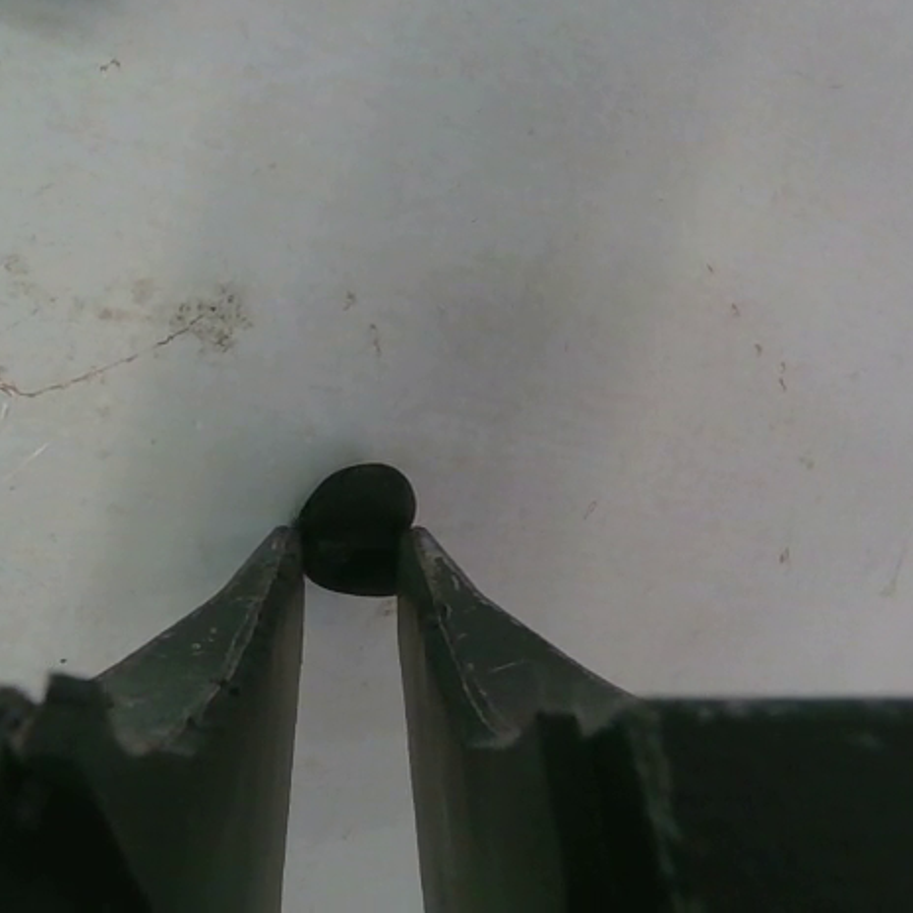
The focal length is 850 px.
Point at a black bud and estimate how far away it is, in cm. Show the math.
Position in the image: (359, 522)
Opposite edges: (338, 590), (368, 464)
Size in the image = √((368 − 338)² + (590 − 464)²) = 130 px
True size ≈ 2.4 cm
Distance from the camera = focal length × true size ÷ size in the image = 850 × 2.4 ÷ 130 = 15.7 cm
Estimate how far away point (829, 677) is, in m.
0.282
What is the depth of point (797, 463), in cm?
22.8
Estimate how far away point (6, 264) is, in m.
0.114
